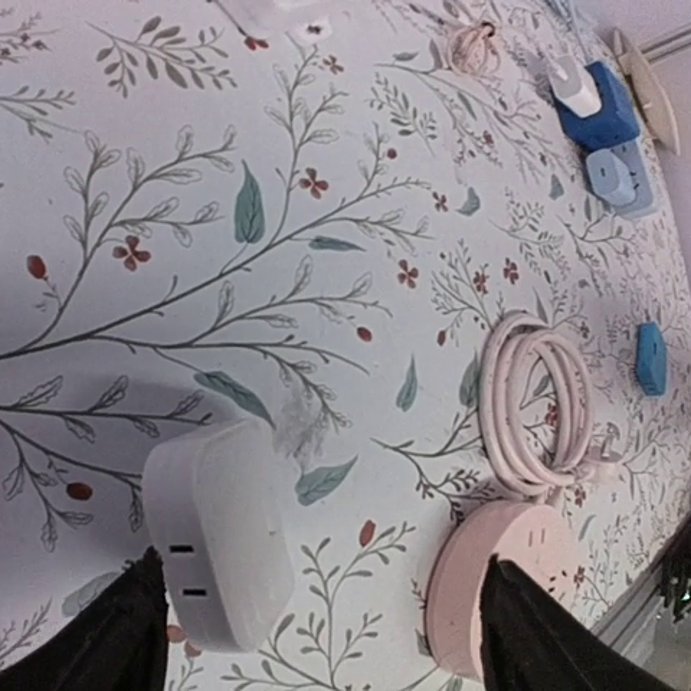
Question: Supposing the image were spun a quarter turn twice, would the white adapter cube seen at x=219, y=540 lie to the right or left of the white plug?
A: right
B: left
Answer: A: right

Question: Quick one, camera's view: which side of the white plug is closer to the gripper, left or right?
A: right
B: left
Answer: B: left

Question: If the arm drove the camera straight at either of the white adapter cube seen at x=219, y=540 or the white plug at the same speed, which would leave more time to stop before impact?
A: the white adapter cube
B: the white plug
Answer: B: the white plug

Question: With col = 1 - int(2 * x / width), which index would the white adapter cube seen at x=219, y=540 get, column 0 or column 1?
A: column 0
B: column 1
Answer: B: column 1

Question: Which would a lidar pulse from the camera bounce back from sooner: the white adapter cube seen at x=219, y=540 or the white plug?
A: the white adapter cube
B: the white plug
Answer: A: the white adapter cube

